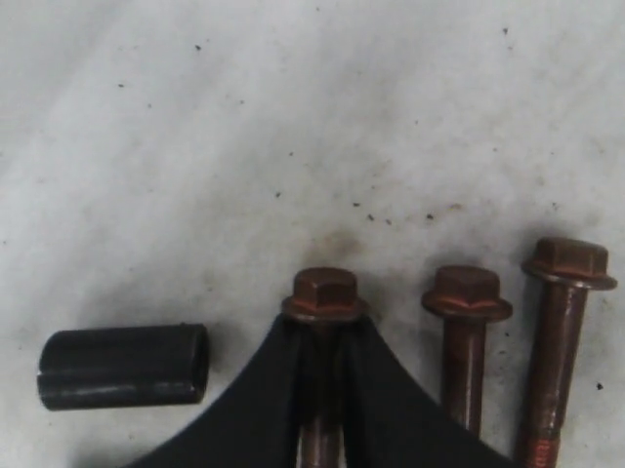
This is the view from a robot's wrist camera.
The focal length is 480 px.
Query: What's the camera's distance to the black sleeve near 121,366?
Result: 106 millimeters.
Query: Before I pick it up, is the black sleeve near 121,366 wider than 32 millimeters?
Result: No.
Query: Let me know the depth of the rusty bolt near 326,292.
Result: 105 millimeters.
